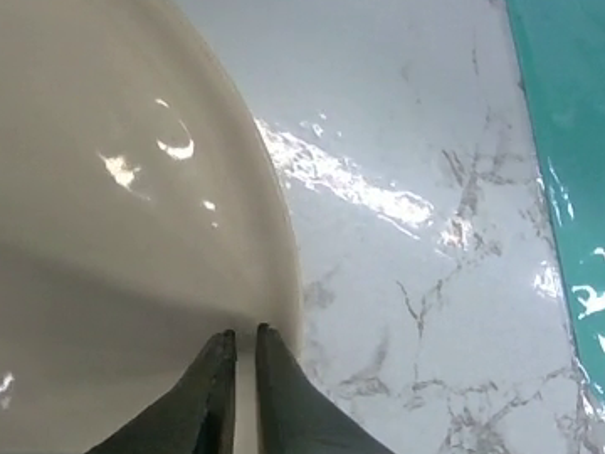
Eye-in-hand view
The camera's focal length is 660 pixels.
Check whether the spot at (21, 162) lies at a greater depth than the spot at (325, 168). Yes or no?
Answer:
No
Distance from camera to the spot at (599, 39) minus distance to the spot at (283, 101): what is it? [centimeters] Digits only.
Answer:
2.5
7 cm — is the spot at (343, 273) closer than that to the camera? Yes or no?
Answer:
No
Estimate the true distance between the spot at (326, 175) and the spot at (283, 101). [centimeters] Digits only.
Answer:
2.1
How much distance lies between the spot at (325, 168) and the spot at (343, 273), point to point? [centimeters] Digits only.
Answer:
2.7
What's the spatial distance between the spot at (21, 162) and the spot at (599, 39)? [centimeters] Digits only.
Answer:
14.7
How far off is the spot at (577, 179) from whoever took this picture? [centimeters] Digits only.
Answer:
18.4
Say the depth of the spot at (326, 175). [centimeters] Digits only.
Answer:
16.1
